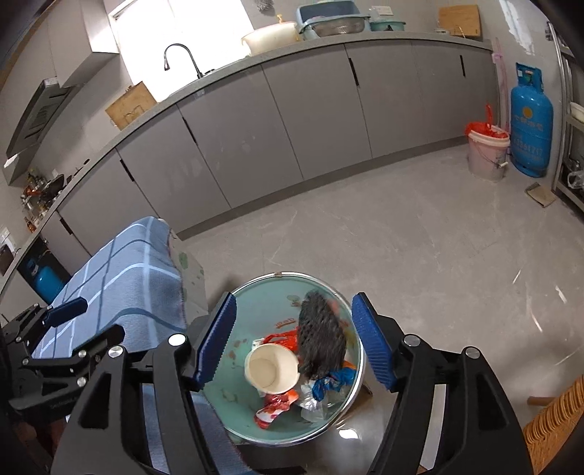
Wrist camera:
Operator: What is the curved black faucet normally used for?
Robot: It is used to dispense water at a sink.
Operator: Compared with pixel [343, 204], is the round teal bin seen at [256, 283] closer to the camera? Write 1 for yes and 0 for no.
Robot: 1
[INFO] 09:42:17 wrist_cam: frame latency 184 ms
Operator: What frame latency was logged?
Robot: The logged frame latency was 184 ms.
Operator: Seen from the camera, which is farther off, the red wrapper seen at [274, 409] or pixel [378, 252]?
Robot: pixel [378, 252]
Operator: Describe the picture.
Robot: A two-jawed black gripper is held over a round bin of trash on a kitchen floor, with grey cabinets and a blue gas cylinder behind it.
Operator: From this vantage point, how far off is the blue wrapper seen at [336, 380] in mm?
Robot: 235
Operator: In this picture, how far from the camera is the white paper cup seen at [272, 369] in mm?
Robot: 271
